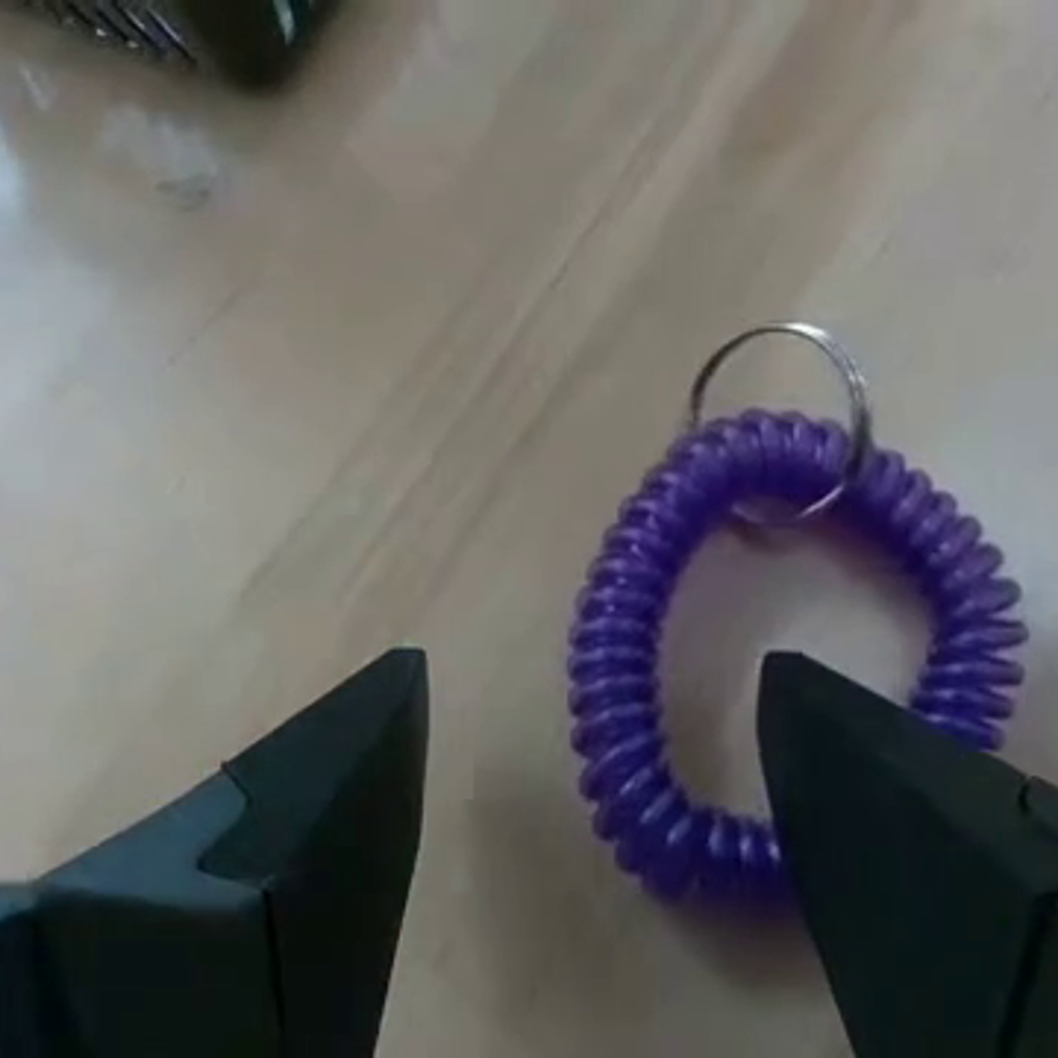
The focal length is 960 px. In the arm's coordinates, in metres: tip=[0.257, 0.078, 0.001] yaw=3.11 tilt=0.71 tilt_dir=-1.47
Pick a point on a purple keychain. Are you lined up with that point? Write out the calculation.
Purple keychain: pixel (624, 653)
Spot straight below the gripper: (616, 704)
Offset right in the picture ~ 0.002 m
Offset up in the picture ~ 0.004 m
Picture right, in the arm's axes = (cos(yaw), sin(yaw)) = (cos(3.11), sin(3.11)) = (-1.000, 0.032)
Picture up, in the arm's axes = (-sin(yaw), cos(yaw)) = (-0.032, -1.000)
Move = offset right * picture right + offset up * picture up = 0.002 * (-1.000, 0.032) + 0.004 * (-0.032, -1.000) = (-0.002, -0.004) m
Goal = tip + move = (0.257, 0.078) + (-0.002, -0.004) = (0.255, 0.074) m
Distance to move = sqrt((-0.002)**2 + (-0.004)**2) = 0.004 m
Lined up (within 0.02 m)? 0.004 < 0.02, so yes
